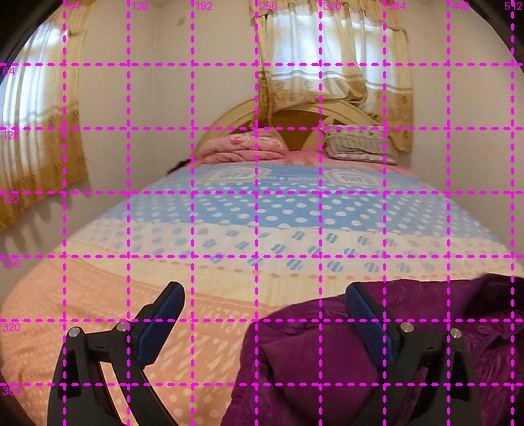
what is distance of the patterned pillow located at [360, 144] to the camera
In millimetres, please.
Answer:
1300 mm
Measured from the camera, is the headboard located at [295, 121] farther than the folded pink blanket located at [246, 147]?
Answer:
Yes
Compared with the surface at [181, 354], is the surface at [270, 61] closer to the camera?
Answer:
No
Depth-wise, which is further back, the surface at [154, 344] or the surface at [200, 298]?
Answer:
The surface at [200, 298]
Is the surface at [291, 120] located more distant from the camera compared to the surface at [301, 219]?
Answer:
Yes
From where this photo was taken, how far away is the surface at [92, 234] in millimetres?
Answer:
471 mm
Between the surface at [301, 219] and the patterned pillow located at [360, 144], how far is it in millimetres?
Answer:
1173 mm
